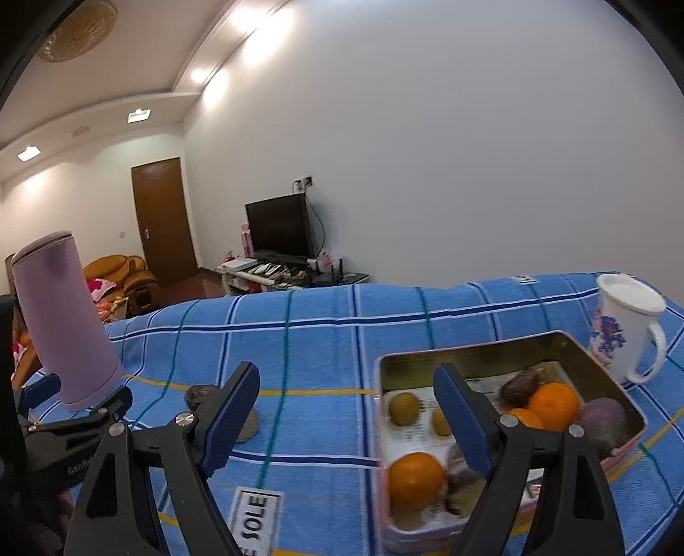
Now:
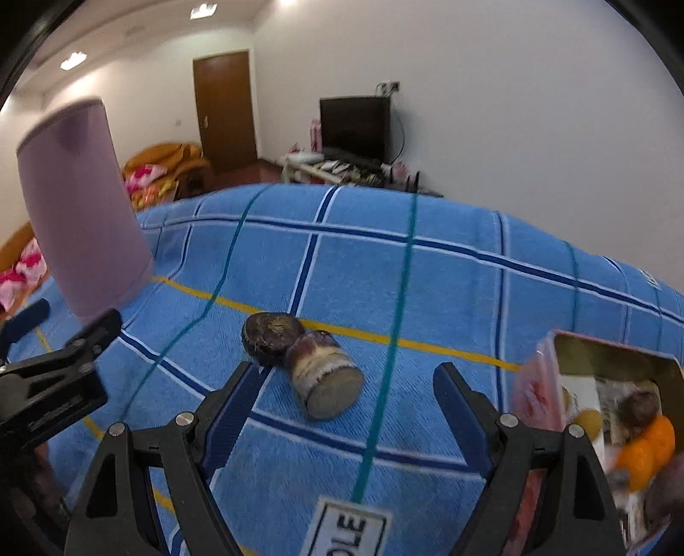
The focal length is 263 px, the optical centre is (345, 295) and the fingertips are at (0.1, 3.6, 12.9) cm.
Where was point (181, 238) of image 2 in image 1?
[140, 346]
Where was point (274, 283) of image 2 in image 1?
[205, 368]
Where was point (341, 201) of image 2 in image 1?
[242, 307]
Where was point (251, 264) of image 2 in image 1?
[189, 358]
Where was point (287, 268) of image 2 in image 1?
[212, 358]
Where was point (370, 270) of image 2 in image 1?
[263, 349]
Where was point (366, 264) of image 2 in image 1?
[261, 345]
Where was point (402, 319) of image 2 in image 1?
[287, 377]
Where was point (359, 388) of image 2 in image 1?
[259, 423]
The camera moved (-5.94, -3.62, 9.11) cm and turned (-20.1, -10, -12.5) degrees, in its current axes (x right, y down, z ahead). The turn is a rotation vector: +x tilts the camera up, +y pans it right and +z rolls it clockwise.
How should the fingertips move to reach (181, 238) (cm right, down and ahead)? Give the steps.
Match in image 1: (140, 346)
Lens distortion: too large to triangulate
Depth by eye ≈ 25.5 cm
Right of the camera ≈ -18.8 cm
Down from the camera ≈ -6.5 cm
Offset = (right, down, depth) - fingertips = (-18.8, -6.5, 25.5) - (0.1, 3.6, 12.9) = (-18.9, -10.1, 12.6) cm
Would the fingertips close on that exact spot? no
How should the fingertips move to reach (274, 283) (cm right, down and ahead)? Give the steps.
Match in image 1: (205, 368)
Lens distortion: too large to triangulate
Depth by eye ≈ 20.7 cm
Right of the camera = (x - centre x) · depth / focal length = (274 - 345) · 20.7 / 263 = -5.6 cm
Down from the camera = (y - centre y) · depth / focal length = (283 - 295) · 20.7 / 263 = -0.9 cm
Offset = (right, down, depth) - fingertips = (-5.6, -0.9, 20.7) - (0.1, 3.6, 12.9) = (-5.7, -4.5, 7.8) cm
Would the fingertips close on that exact spot? no
